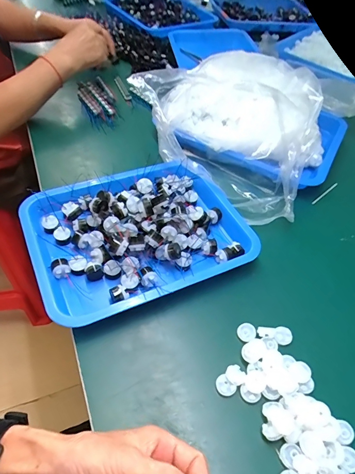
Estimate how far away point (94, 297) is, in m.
0.44
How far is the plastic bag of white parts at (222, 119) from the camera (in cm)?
58.3
